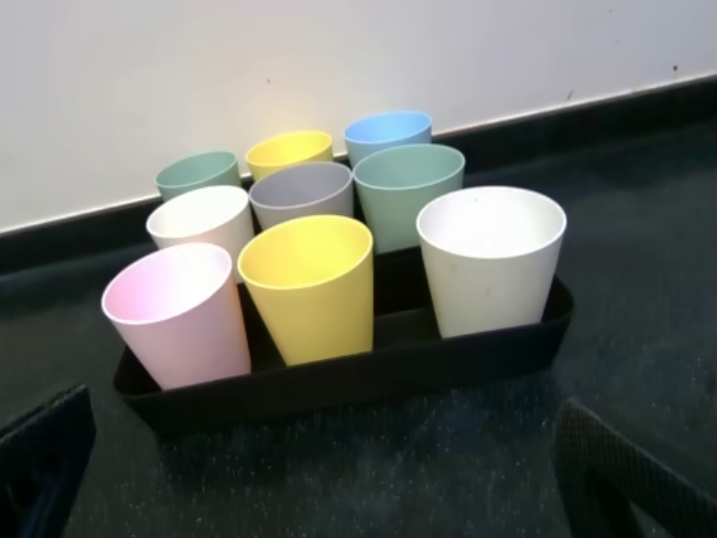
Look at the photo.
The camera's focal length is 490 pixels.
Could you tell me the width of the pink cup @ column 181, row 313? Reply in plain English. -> Approximately 6.8 centimetres.
